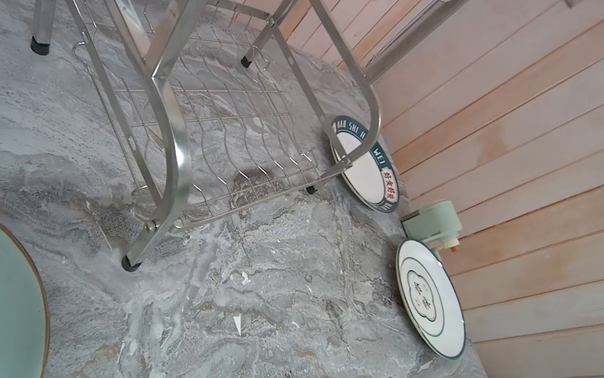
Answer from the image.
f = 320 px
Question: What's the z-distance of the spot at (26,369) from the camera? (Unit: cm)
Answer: 17.1 cm.

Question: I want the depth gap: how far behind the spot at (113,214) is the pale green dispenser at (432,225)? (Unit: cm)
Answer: 38.3 cm.

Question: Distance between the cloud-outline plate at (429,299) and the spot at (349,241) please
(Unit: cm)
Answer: 21.1 cm.

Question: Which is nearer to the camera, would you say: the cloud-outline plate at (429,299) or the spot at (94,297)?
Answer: The spot at (94,297).

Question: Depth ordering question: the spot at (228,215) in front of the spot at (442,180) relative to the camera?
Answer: Yes.

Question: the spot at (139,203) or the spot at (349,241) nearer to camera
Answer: The spot at (139,203).

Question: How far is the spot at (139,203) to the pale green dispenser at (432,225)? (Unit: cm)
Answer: 54.4 cm.

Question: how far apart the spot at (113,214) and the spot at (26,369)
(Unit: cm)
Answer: 13.5 cm.

